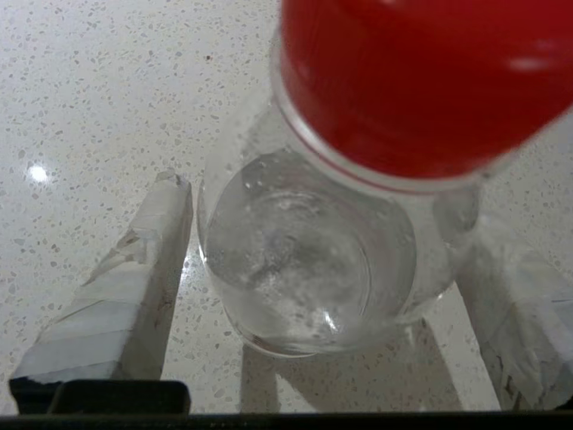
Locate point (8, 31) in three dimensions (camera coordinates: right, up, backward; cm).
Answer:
(-18.8, 12.4, -25.4)

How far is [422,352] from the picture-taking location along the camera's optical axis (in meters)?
0.21

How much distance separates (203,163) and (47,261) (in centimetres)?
10.2

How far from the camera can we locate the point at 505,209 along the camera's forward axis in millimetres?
248

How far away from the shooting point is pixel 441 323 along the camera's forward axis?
0.21 meters

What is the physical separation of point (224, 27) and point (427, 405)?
27.1 centimetres

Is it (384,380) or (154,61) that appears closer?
(384,380)

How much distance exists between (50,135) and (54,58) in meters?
0.06

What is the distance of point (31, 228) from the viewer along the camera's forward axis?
0.693ft

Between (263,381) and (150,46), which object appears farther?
(150,46)

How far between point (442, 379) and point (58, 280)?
21.3cm

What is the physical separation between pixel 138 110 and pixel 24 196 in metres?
0.08

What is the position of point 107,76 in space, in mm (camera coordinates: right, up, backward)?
(-118, 91, -250)

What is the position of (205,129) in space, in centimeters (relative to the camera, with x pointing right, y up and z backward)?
(-5.2, 5.4, -24.4)

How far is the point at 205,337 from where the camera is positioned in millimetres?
200

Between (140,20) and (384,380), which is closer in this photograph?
(384,380)

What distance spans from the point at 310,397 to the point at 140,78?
0.22 meters

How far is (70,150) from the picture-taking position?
0.23m

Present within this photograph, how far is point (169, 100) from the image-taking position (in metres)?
0.25

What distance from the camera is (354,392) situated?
0.20 meters

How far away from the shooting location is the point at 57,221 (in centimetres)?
21.4
